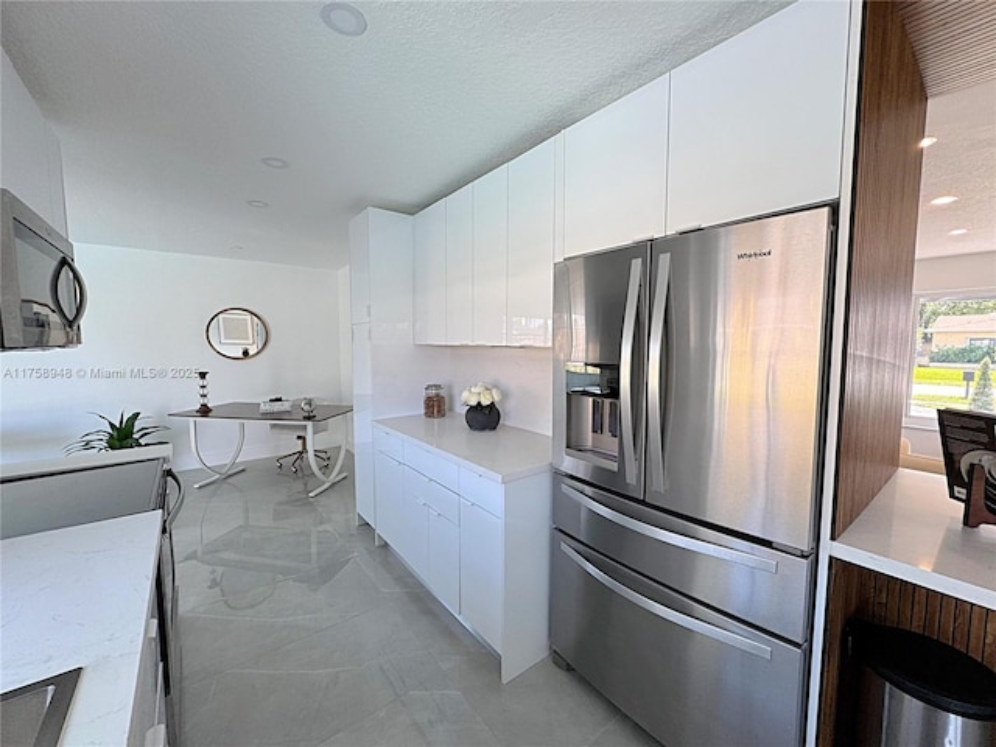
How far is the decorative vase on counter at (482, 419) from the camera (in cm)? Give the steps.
Endpoints: (464, 416), (501, 416)
True size ≈ 22.9 cm
Size in the image = 501 - 464 = 37 px
Focal length ≈ 430 px
Depth = focal length × true size / size in the image = 430 × 22.9 / 37 = 266.1 cm
